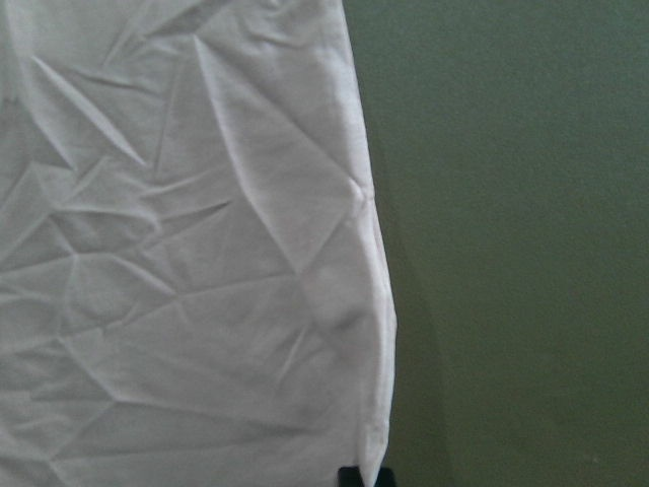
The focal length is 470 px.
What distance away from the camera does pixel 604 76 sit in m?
0.153

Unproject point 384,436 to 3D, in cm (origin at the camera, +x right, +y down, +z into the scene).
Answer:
(2.0, 6.5, 15.6)

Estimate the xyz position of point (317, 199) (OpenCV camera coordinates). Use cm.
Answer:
(-0.3, -1.4, 15.7)

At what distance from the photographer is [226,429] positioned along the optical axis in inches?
6.23

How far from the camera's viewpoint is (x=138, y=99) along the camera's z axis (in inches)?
6.19

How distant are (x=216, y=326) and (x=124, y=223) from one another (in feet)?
0.153

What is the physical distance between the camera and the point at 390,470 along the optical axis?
156 millimetres

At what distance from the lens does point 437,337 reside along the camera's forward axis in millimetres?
156

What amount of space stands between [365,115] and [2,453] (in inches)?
6.66

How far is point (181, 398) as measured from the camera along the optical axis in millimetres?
159

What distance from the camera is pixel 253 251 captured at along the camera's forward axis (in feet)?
0.517

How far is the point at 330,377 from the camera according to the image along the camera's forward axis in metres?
0.157

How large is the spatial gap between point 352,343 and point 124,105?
0.362ft

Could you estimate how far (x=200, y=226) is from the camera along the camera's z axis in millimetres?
158

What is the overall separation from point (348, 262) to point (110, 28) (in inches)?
4.39

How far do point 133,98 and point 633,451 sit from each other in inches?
8.00

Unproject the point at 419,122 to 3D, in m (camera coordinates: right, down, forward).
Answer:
(0.031, -0.040, 0.155)

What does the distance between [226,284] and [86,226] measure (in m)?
0.051
